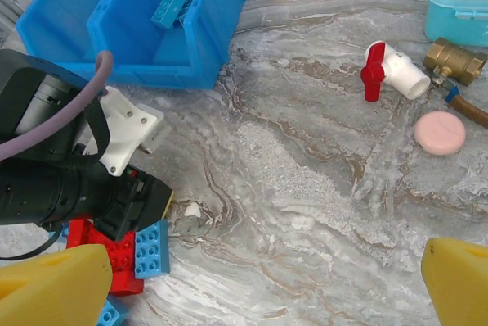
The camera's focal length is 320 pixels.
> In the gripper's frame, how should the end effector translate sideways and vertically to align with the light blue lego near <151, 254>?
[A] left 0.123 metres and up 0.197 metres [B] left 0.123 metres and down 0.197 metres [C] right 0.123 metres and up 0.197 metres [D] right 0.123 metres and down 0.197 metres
B
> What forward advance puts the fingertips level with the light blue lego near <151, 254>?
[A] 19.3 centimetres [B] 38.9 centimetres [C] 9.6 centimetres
A
